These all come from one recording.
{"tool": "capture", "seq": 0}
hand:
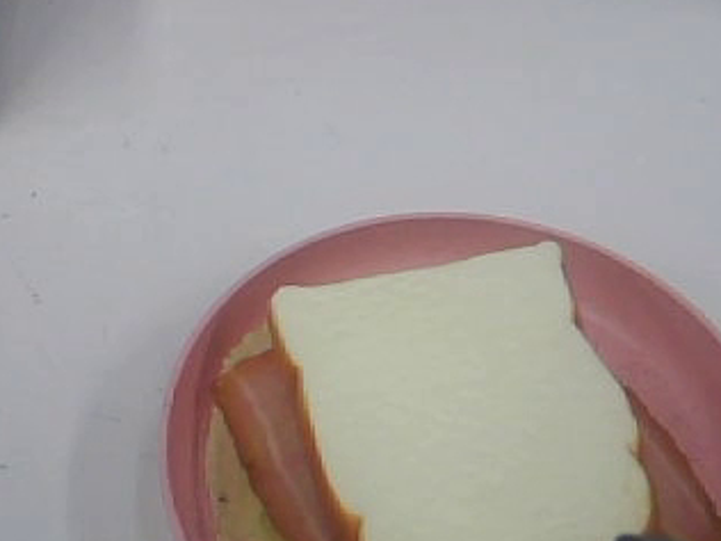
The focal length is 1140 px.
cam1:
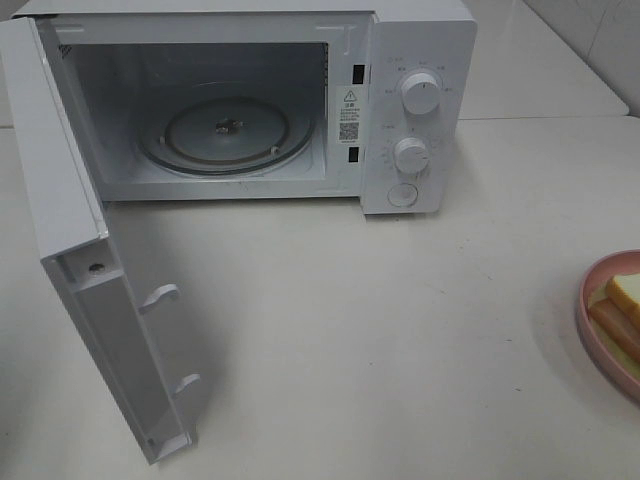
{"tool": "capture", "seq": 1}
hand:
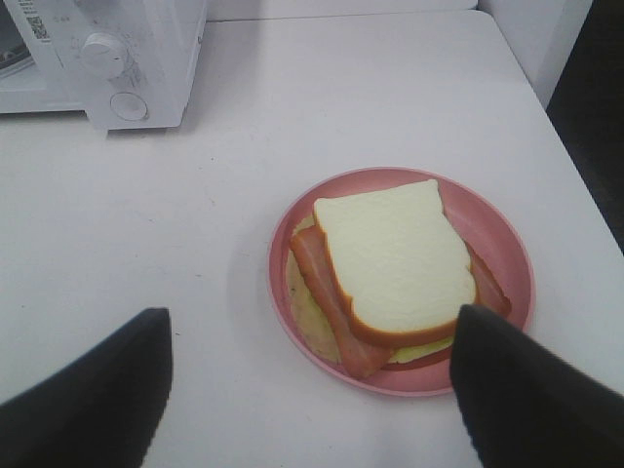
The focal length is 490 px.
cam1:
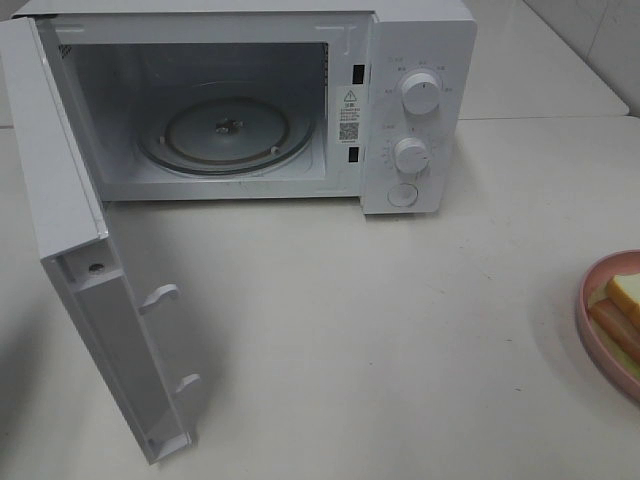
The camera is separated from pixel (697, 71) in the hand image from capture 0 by 57.9 centimeters.
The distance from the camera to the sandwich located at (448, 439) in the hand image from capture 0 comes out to 36.1 centimeters.
